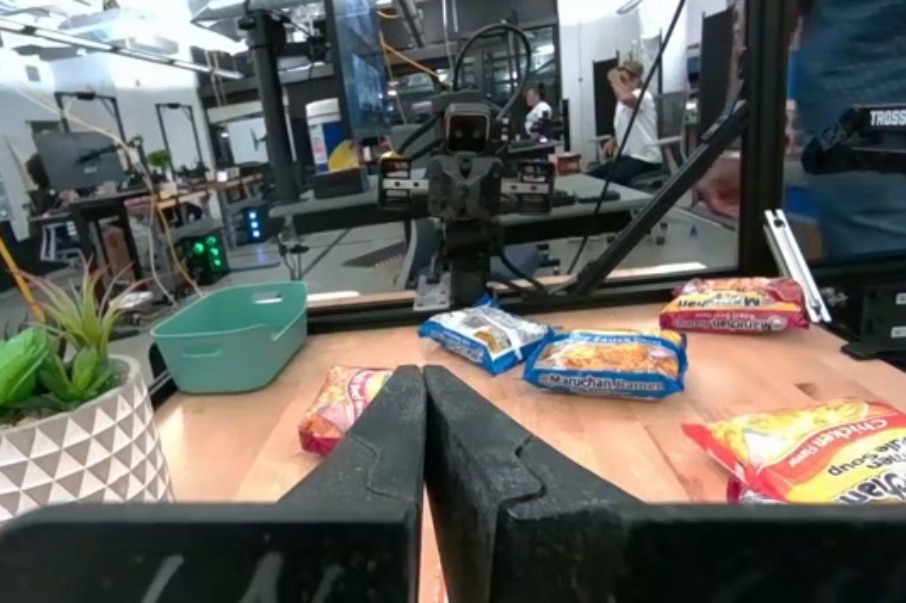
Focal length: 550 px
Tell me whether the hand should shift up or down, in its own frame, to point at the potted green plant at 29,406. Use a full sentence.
In the gripper's own frame, pointing straight at the potted green plant at 29,406 requires the gripper to move down.

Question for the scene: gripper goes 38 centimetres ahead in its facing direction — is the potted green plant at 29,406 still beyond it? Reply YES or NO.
NO.

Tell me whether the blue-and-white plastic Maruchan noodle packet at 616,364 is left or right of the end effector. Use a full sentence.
Relative to my fingers, the blue-and-white plastic Maruchan noodle packet at 616,364 is on my right.

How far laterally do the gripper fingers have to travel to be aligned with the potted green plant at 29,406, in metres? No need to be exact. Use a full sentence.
The left/right gap between the gripper fingers and the potted green plant at 29,406 measures 0.22 metres left.

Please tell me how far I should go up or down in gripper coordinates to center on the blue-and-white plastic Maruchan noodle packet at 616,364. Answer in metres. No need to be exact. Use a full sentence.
The gripper's vertical error to the blue-and-white plastic Maruchan noodle packet at 616,364, expressed in its own frame, is 0.16 metres down.

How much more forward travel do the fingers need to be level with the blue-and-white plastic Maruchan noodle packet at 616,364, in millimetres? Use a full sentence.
In the pointing direction, the distance still to close between the jaws and the blue-and-white plastic Maruchan noodle packet at 616,364 is 336 millimetres.

